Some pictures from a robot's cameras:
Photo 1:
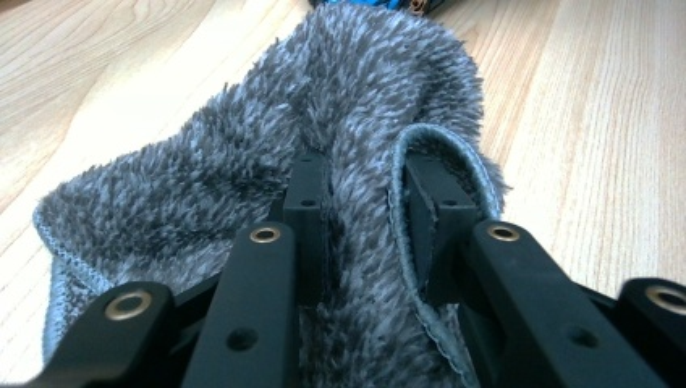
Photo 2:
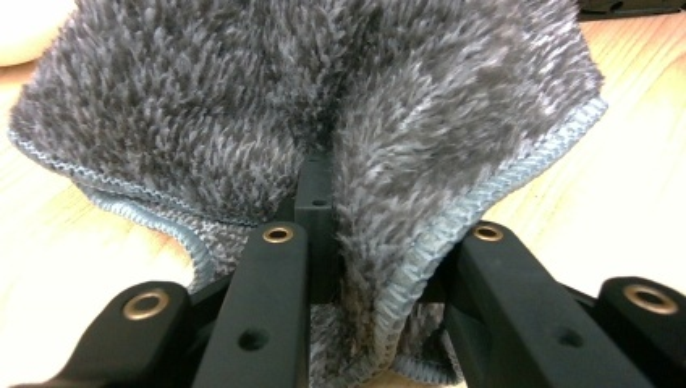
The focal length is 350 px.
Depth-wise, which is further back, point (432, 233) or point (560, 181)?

point (560, 181)

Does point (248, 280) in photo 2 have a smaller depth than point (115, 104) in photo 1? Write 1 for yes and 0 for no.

1

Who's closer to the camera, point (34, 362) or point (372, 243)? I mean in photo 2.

point (372, 243)

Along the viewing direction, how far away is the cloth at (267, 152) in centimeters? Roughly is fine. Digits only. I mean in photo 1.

11

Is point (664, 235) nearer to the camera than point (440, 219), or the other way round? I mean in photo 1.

point (440, 219)

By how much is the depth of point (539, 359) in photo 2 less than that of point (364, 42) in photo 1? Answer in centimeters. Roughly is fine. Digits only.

6

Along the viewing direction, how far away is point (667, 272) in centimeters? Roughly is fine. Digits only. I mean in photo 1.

13

